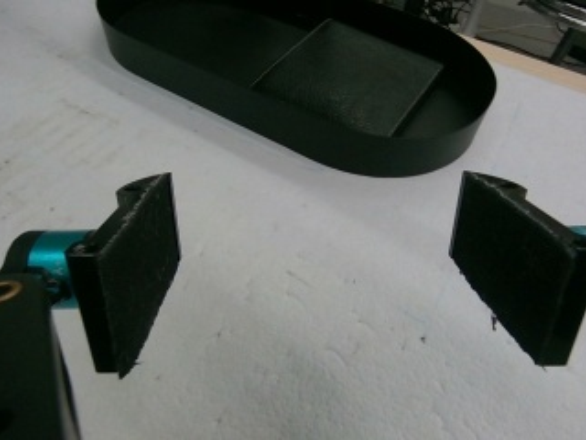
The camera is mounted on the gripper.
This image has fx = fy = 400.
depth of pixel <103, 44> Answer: about 29.9 centimetres
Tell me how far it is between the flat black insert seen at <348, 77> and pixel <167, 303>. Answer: about 19.3 centimetres
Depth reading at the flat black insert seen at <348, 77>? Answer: about 27.5 centimetres
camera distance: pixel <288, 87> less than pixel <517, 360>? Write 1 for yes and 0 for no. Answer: 0
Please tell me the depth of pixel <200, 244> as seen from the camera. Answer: about 19.4 centimetres
